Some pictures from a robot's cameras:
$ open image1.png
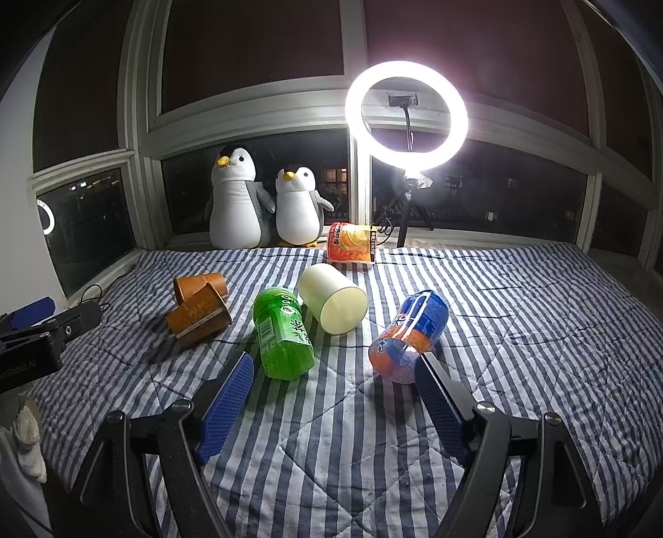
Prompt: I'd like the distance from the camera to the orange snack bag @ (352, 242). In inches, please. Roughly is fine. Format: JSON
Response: {"estimate_in": 20}

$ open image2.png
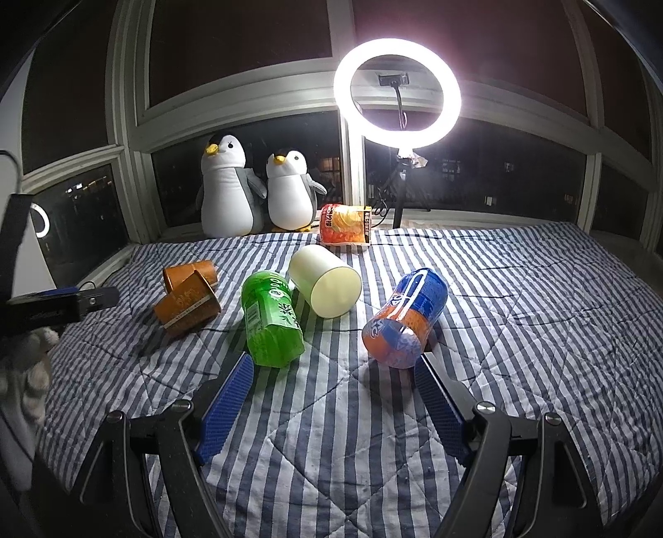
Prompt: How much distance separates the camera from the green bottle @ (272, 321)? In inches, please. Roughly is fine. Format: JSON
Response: {"estimate_in": 10}

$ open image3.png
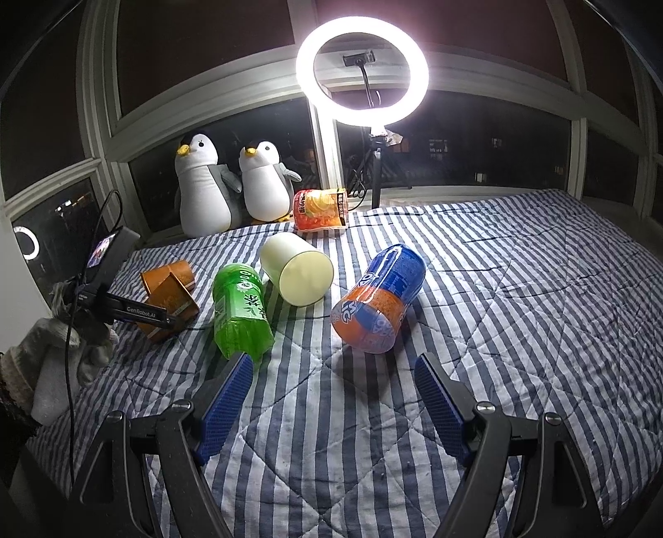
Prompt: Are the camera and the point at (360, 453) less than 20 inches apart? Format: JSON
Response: {"estimate": true}

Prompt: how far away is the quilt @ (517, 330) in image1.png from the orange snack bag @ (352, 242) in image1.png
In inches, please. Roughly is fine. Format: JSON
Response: {"estimate_in": 14}

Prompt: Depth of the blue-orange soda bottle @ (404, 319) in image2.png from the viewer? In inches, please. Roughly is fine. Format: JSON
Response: {"estimate_in": 9}

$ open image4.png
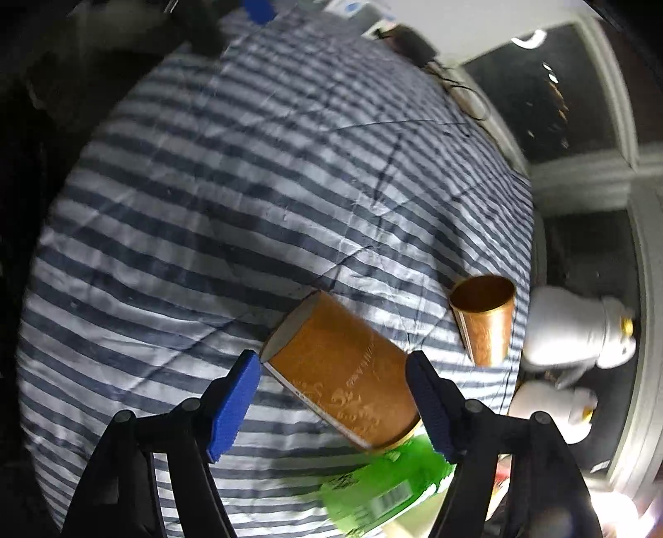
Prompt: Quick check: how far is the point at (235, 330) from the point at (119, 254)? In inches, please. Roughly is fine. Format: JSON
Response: {"estimate_in": 3}

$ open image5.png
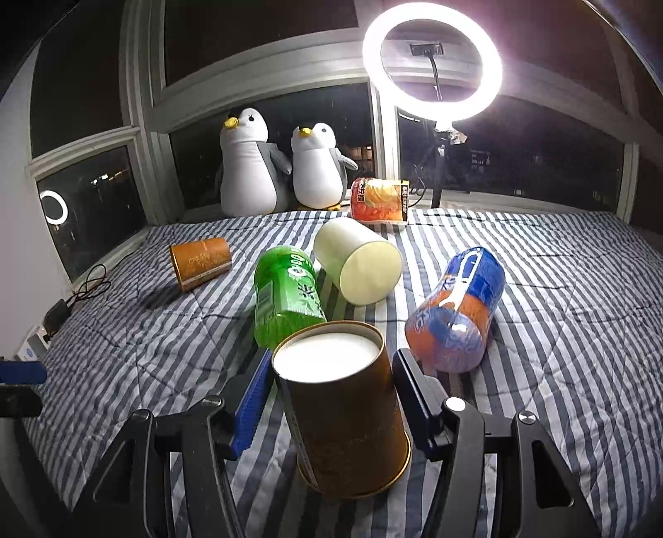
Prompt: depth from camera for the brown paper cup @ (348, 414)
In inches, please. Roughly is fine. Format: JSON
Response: {"estimate_in": 4}

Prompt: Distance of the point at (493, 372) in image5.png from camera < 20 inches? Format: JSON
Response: {"estimate": true}

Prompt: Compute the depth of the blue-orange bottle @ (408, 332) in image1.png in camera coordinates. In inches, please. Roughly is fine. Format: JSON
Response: {"estimate_in": 10}

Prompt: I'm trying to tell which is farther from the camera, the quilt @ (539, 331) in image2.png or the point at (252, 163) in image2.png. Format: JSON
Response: {"estimate": "point at (252, 163) in image2.png"}

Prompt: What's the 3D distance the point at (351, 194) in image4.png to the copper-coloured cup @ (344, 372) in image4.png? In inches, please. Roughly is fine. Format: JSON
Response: {"estimate_in": 5}

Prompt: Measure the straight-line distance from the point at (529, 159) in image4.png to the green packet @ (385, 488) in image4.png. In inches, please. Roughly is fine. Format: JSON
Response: {"estimate_in": 32}

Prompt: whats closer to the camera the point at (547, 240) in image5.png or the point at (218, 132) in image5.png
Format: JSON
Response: {"estimate": "point at (547, 240) in image5.png"}

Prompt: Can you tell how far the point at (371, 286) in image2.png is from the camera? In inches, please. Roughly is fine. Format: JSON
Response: {"estimate_in": 16}

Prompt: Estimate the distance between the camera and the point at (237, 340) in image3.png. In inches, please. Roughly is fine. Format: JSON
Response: {"estimate_in": 9}

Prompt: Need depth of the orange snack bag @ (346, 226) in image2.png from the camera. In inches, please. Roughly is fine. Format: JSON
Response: {"estimate_in": 19}

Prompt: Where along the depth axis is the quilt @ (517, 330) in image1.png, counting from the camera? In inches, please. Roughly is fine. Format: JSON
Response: {"estimate_in": 13}

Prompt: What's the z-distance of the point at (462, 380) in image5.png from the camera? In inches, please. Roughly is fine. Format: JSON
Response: {"estimate_in": 7}

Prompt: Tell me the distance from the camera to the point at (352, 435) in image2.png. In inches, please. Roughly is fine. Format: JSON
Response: {"estimate_in": 8}

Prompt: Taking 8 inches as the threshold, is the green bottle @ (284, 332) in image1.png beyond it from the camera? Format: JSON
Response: {"estimate": true}

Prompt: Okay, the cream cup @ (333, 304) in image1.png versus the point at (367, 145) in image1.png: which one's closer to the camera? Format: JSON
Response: {"estimate": "cream cup @ (333, 304) in image1.png"}

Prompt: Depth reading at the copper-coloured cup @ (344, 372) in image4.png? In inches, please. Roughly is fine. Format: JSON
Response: {"estimate_in": 5}

